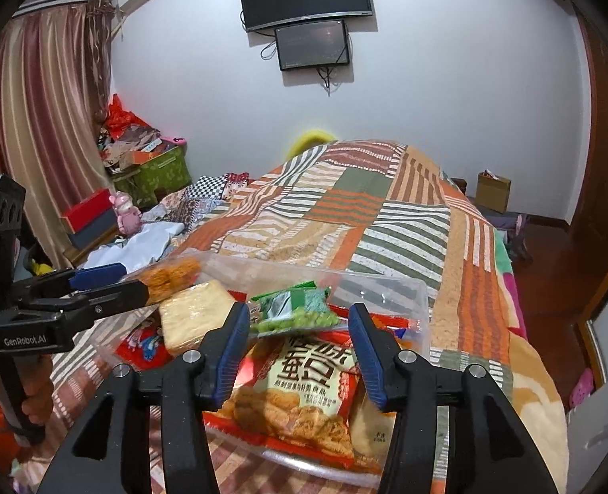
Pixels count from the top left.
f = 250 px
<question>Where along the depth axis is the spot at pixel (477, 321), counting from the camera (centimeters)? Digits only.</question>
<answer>22.3</answer>
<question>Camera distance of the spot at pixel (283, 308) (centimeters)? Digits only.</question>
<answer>14.8</answer>
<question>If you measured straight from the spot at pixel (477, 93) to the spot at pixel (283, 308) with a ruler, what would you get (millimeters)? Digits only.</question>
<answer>1618</answer>
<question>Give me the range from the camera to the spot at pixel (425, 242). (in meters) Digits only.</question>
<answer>0.319</answer>
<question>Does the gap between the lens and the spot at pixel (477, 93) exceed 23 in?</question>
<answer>Yes</answer>
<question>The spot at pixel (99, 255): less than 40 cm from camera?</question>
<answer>No</answer>
